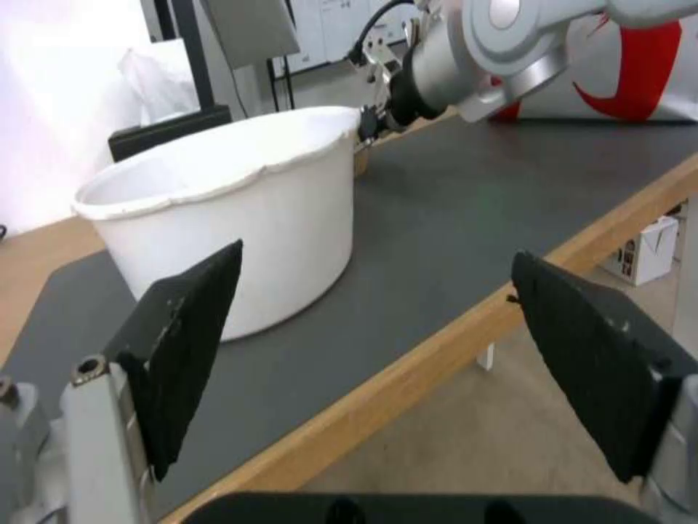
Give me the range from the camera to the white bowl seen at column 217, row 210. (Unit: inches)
8.2in.
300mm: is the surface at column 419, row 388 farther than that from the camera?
No.
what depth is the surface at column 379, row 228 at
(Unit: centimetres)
36.0cm.
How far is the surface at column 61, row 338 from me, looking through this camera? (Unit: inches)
11.7in.
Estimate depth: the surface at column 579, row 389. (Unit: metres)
0.090m.
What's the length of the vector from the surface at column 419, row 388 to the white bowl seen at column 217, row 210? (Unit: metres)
0.148m.
